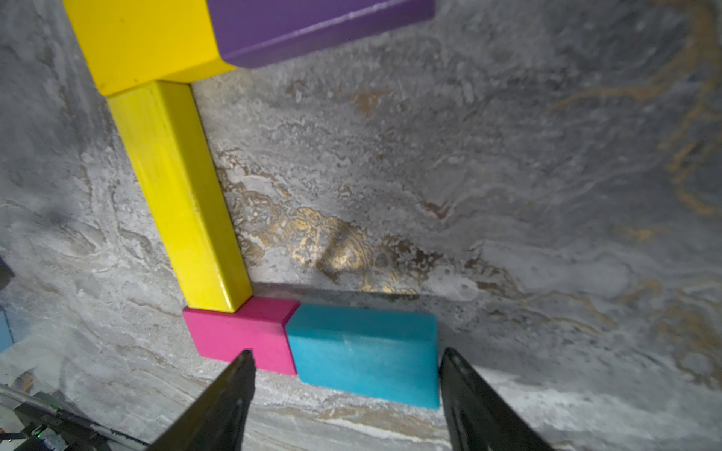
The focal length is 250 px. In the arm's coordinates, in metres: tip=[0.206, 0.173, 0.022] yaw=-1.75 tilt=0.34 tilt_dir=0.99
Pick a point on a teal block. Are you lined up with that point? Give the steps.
Teal block: at (363, 347)
Where the gripper would land: (353, 358)
Offset right in the picture: about 0.004 m
Offset up in the picture: about 0.006 m
Picture right, in the arm's axes = (cos(yaw), sin(yaw)) = (cos(-1.75), sin(-1.75)) = (-0.178, -0.984)
Picture up, in the arm's axes = (-sin(yaw), cos(yaw)) = (0.984, -0.178)
Move = offset right * picture right + offset up * picture up = 0.004 * (-0.178, -0.984) + 0.006 * (0.984, -0.178) = (0.005, -0.005) m
Target = tip + move = (0.206, 0.173) + (0.005, -0.005) = (0.211, 0.168) m
Length of the move = sqrt(0.005^2 + (-0.005)^2) = 0.007 m
Lined up (within 0.02 m)? 0.007 < 0.02, so yes
